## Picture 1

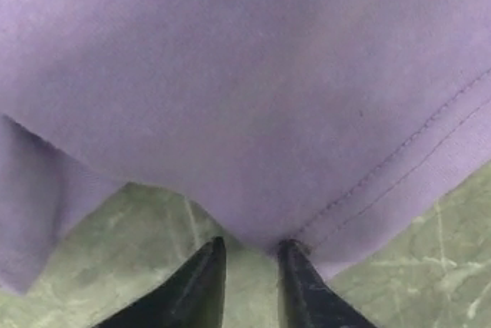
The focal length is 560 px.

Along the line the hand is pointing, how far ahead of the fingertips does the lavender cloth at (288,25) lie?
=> 1.0cm.
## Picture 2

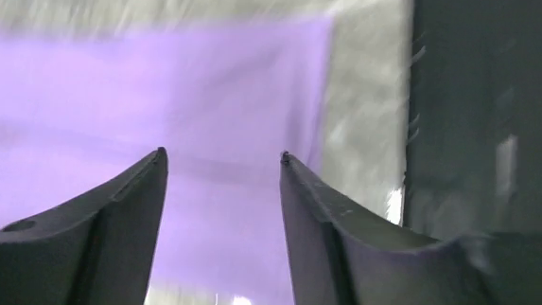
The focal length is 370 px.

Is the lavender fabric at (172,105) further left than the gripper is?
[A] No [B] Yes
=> [B]
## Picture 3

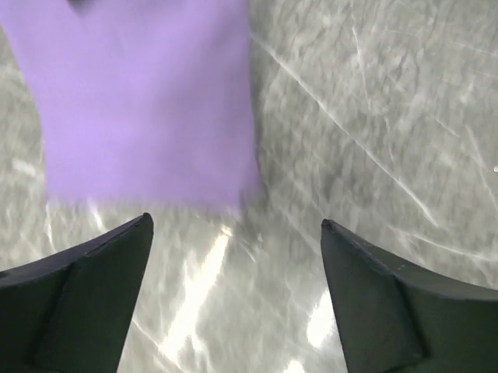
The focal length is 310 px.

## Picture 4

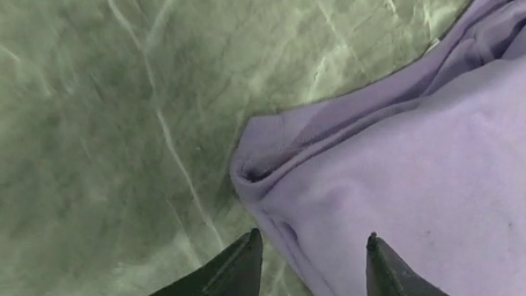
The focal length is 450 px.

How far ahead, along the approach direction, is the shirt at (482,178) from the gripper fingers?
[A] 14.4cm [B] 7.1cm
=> [B]
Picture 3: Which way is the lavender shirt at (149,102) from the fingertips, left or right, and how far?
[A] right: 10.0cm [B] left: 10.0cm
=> [B]
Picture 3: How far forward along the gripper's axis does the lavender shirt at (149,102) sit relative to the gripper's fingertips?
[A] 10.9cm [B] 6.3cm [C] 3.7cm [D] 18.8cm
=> [D]
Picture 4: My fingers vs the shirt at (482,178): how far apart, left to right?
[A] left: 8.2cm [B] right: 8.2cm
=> [B]
